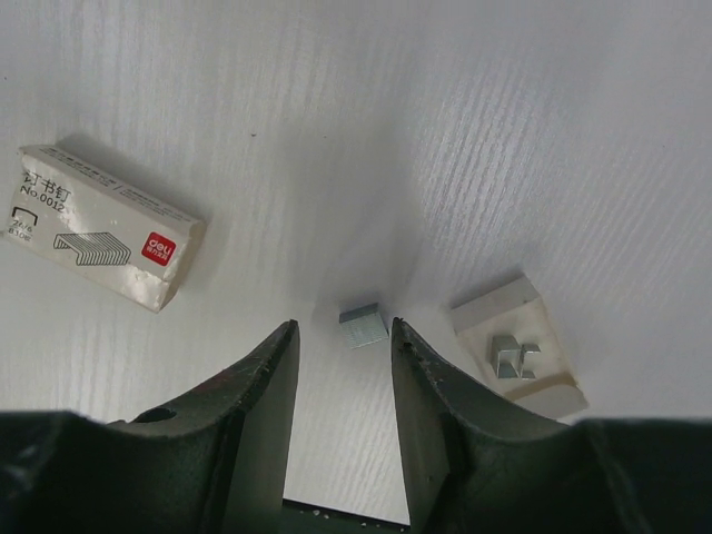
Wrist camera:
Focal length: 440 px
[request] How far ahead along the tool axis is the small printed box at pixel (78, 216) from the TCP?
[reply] About 0.6 in
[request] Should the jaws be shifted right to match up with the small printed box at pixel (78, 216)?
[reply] No
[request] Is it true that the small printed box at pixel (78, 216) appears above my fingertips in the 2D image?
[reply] Yes
